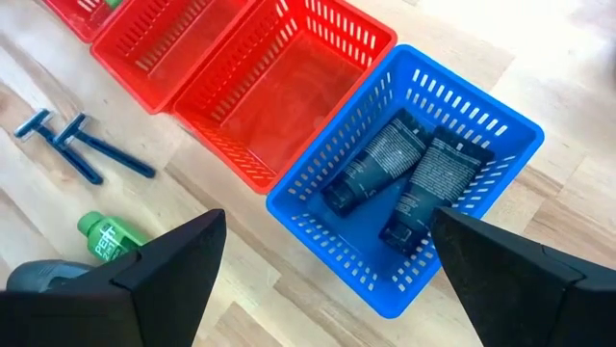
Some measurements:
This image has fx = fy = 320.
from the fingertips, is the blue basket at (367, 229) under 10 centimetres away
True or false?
false
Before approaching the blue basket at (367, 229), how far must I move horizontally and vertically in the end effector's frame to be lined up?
3.9 centimetres right; 7.7 centimetres down
